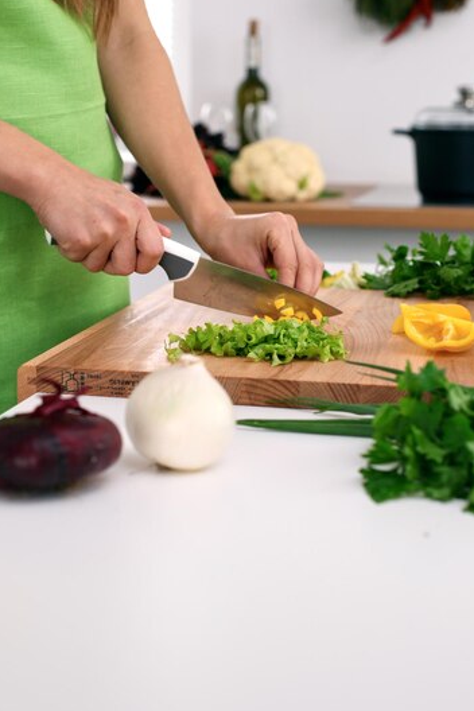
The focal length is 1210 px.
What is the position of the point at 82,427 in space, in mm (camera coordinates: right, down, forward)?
(-103, 48, 806)

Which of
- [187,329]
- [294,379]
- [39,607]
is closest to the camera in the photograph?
[39,607]

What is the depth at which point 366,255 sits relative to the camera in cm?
289

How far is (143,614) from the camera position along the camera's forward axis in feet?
2.20

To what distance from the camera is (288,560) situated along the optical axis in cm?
75

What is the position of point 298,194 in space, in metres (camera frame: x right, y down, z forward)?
(0.15, -0.41, 3.05)

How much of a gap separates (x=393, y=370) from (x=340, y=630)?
39 cm

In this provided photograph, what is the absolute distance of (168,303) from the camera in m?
1.47

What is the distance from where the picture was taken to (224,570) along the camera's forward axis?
0.73 meters

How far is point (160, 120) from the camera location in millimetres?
1598

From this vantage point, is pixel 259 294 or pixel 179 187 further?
pixel 179 187

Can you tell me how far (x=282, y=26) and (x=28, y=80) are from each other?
2338 mm

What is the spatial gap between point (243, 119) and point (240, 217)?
7.18 ft

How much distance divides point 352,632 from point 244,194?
8.19 ft

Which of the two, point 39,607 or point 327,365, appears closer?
point 39,607

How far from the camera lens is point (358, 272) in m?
1.66

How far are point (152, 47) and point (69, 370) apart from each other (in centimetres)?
63

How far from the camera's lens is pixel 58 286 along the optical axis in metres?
1.46

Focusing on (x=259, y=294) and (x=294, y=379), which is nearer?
(x=294, y=379)

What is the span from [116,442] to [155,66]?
0.89 m

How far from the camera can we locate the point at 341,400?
43.1 inches

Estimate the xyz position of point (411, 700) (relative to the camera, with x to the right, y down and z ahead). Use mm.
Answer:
(86, 171, 595)

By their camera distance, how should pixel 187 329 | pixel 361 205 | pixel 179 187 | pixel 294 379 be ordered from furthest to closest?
pixel 361 205, pixel 179 187, pixel 187 329, pixel 294 379
